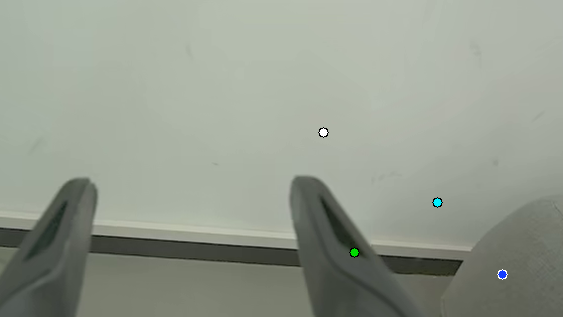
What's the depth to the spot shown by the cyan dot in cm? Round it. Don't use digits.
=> Ninety-two centimetres
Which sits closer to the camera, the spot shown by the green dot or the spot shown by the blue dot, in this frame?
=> The spot shown by the green dot
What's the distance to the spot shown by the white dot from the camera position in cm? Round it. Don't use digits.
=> Seventy-seven centimetres
